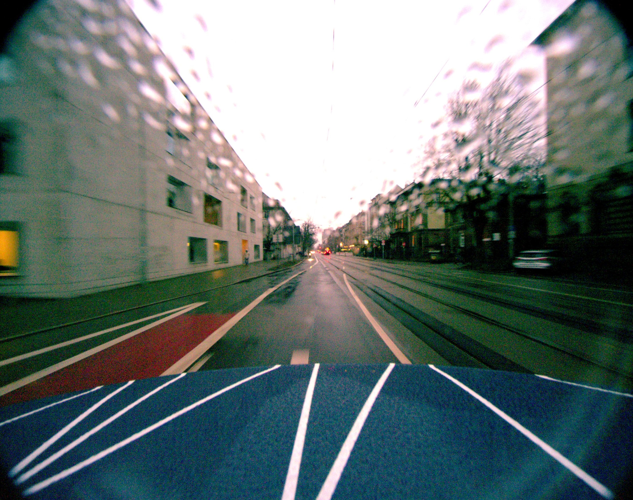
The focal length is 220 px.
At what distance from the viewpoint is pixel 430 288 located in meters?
9.26

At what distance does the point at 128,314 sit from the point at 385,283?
1014 cm

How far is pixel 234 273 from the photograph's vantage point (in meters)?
17.7

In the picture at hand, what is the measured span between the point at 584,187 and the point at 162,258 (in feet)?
95.6

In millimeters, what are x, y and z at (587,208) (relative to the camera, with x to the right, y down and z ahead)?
(19676, -3216, 16181)

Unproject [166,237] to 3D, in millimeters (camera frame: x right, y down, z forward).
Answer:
(-8960, -905, 13142)

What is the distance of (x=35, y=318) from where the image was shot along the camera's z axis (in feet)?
20.4

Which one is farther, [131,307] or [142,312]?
[131,307]

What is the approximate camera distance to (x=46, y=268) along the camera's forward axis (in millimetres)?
7842

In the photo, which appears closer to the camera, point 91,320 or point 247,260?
point 91,320

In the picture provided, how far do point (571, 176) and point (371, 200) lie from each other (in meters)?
57.9

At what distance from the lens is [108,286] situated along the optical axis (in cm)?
944

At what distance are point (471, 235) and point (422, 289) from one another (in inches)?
963

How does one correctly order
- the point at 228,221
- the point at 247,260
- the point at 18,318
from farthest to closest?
the point at 247,260 → the point at 228,221 → the point at 18,318

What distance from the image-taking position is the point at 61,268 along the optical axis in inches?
309

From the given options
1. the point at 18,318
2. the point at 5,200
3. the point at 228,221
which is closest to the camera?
the point at 18,318

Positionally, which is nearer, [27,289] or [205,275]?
[27,289]

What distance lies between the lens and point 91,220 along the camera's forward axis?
28.8 feet

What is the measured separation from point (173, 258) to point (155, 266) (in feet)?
5.06

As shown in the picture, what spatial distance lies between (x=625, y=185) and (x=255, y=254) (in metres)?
33.7

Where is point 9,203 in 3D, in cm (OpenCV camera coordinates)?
(-1080, -173, 780)

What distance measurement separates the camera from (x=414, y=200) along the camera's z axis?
42.6 metres

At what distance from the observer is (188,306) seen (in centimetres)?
772
